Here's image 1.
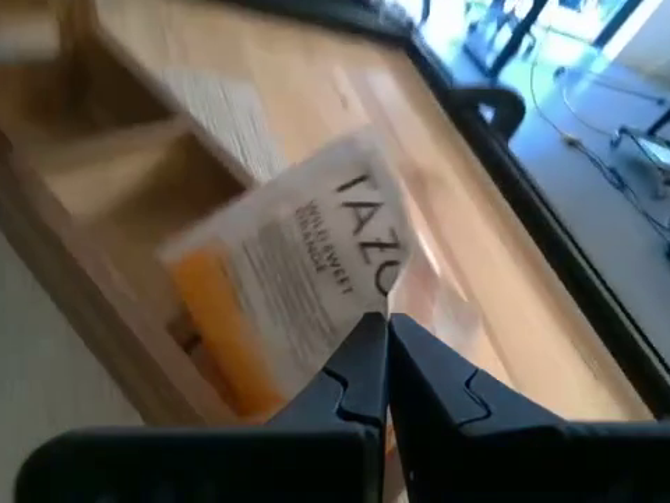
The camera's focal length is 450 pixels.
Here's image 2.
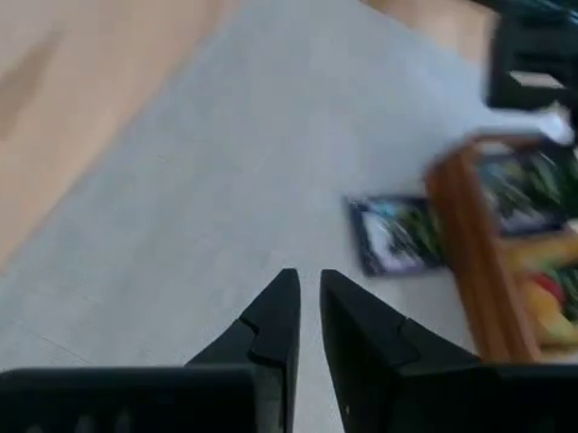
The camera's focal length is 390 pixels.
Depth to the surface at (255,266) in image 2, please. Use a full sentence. Along the camera's viewing axis, the surface at (255,266) in image 2 is 27 cm out.
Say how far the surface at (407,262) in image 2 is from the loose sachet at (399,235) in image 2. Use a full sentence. Between the surface at (407,262) in image 2 and the loose sachet at (399,235) in image 2, the distance is 2 cm.
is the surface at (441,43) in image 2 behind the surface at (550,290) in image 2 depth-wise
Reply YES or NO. YES
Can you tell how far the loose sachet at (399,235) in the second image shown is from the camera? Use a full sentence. From where the picture was taken, the loose sachet at (399,235) in the second image shown is about 32 cm away.
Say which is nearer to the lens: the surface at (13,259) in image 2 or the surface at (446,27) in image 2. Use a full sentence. Of the surface at (13,259) in image 2 and the surface at (446,27) in image 2, the camera is closer to the surface at (13,259) in image 2.
